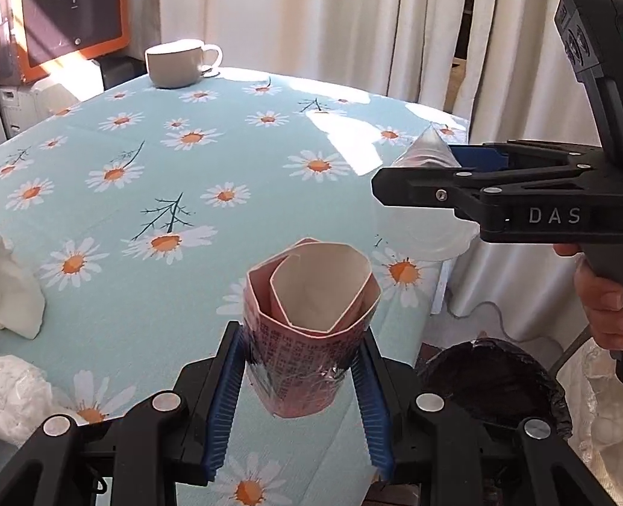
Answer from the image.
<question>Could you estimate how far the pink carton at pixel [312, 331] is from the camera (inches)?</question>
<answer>3.5 in</answer>
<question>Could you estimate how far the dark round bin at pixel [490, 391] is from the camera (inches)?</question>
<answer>22.6 in</answer>
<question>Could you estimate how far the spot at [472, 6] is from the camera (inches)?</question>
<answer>26.8 in</answer>
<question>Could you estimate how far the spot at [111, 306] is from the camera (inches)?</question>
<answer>8.5 in</answer>
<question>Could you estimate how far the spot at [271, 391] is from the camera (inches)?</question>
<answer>4.6 in</answer>
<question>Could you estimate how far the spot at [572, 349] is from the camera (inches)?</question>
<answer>34.6 in</answer>
